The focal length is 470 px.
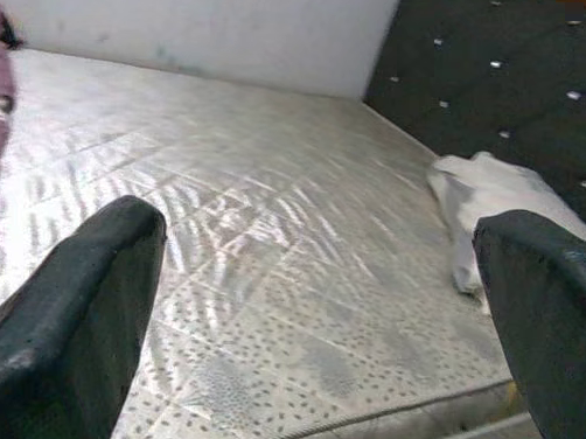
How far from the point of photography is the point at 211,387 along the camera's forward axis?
0.541 metres

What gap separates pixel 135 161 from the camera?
93.3 centimetres

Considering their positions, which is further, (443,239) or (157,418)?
(443,239)

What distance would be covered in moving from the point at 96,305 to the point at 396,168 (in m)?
1.358

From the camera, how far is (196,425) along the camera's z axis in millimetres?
494

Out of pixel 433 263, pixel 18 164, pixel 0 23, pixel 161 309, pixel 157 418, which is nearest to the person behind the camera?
pixel 157 418

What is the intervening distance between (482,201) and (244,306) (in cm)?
58.8

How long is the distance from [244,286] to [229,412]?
220mm

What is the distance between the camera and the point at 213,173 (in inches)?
39.31

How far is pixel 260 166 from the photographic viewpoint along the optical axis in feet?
3.631

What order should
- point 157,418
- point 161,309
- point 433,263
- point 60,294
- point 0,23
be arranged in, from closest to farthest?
point 60,294 < point 157,418 < point 161,309 < point 433,263 < point 0,23

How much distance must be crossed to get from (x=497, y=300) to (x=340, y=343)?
1.959 feet

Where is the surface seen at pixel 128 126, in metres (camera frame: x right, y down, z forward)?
(-0.375, -0.212, 1.071)

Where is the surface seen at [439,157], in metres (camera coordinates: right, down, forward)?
(0.487, -0.208, 1.590)

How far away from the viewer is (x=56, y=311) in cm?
6.2

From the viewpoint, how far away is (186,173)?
37.82 inches

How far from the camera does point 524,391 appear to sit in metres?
0.088

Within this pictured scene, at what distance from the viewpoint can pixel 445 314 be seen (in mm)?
820

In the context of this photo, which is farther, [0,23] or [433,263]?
[0,23]

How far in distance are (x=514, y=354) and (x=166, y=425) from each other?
464mm

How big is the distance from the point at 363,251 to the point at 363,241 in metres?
0.037

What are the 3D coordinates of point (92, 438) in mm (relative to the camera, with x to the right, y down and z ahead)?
(-30, 33, 72)
